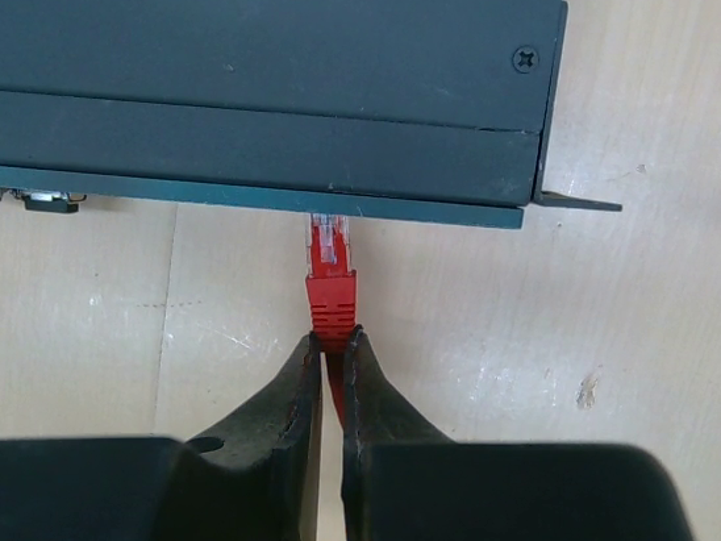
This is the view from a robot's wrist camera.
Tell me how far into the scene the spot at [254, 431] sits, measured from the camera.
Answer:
8.0 cm.
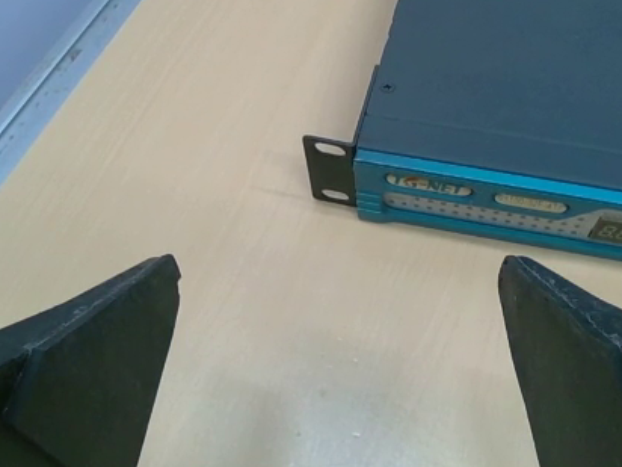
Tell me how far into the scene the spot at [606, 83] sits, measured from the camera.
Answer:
21.1 cm.
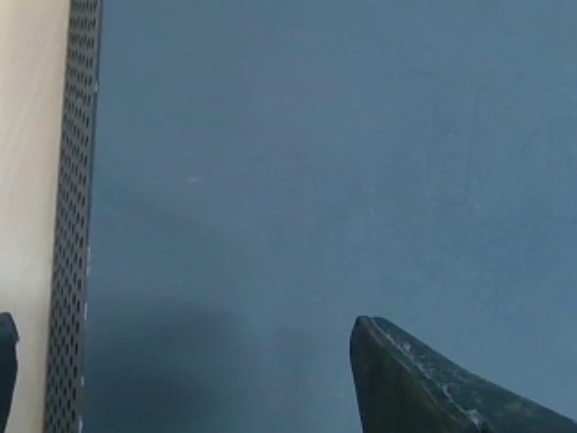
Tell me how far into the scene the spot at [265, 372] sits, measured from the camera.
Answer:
18.0 cm.
